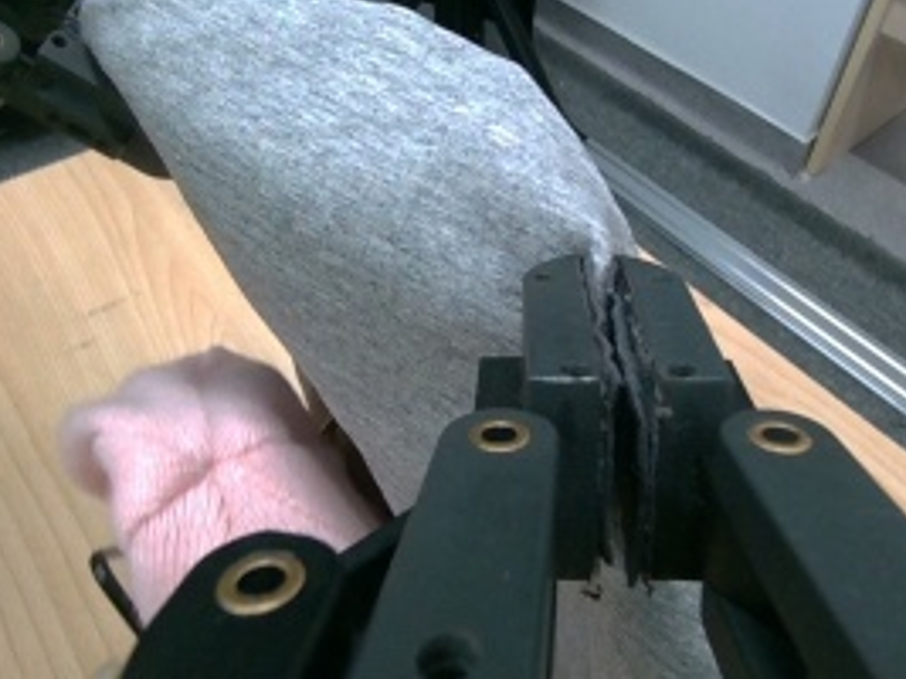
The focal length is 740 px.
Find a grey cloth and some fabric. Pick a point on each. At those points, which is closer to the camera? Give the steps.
Grey cloth: pixel (388, 178), depth ≈ 12.1 cm
Fabric: pixel (208, 463), depth ≈ 15.5 cm
Compare the depths: 12.1 < 15.5
Closer to the camera: grey cloth
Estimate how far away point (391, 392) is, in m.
0.143
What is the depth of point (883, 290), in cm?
126.1
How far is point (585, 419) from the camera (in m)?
0.078
